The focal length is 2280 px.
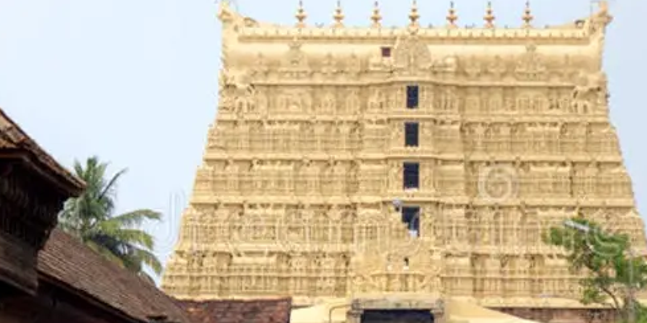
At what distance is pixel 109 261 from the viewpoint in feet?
168

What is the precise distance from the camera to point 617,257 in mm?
74574

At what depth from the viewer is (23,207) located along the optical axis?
25264mm

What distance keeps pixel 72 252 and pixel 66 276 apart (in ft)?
20.9

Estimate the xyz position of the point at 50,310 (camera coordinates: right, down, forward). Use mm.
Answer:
(-4297, 2348, 36051)

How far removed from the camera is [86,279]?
40.1 m

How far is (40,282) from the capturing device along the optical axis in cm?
3354

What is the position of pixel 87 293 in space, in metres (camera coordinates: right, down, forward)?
(-3.81, 2.13, 37.01)

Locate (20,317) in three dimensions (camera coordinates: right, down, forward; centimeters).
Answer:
(-449, 230, 3387)

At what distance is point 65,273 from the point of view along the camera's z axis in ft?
121

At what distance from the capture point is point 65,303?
3711cm

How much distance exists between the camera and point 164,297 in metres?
56.2

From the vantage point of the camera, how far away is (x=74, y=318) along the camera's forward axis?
3824cm

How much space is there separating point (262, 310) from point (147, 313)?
1784 centimetres
